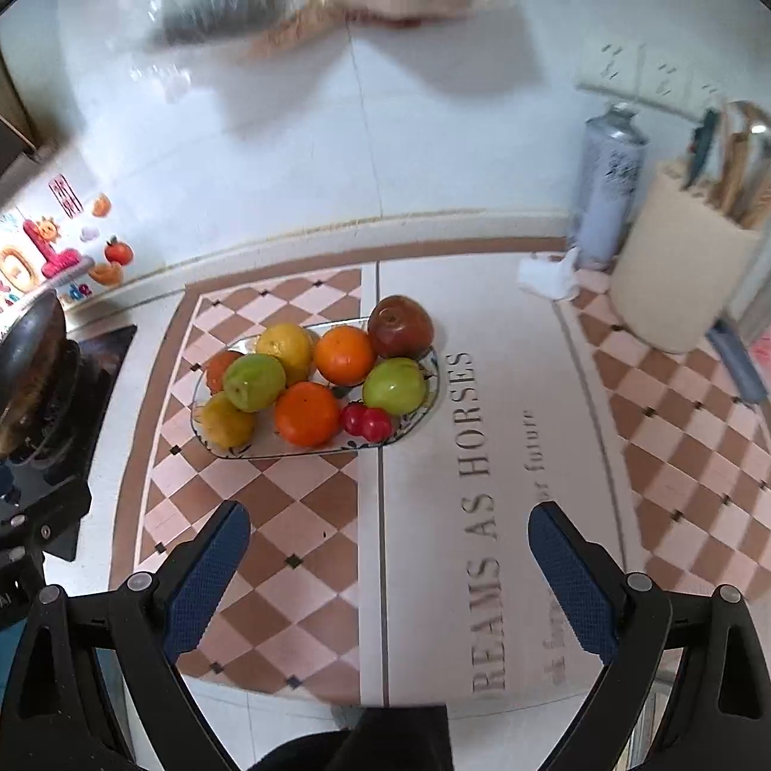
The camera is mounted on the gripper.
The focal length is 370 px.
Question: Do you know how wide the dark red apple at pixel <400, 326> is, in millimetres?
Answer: 65 mm

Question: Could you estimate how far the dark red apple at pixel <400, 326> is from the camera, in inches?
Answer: 13.4 in

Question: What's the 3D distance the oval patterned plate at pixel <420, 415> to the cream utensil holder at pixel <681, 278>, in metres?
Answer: 0.330 m

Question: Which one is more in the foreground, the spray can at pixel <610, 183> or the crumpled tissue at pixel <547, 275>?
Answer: The spray can

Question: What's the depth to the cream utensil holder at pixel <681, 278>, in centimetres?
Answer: 28.7 cm

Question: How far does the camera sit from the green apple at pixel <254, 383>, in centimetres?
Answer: 32.1 cm

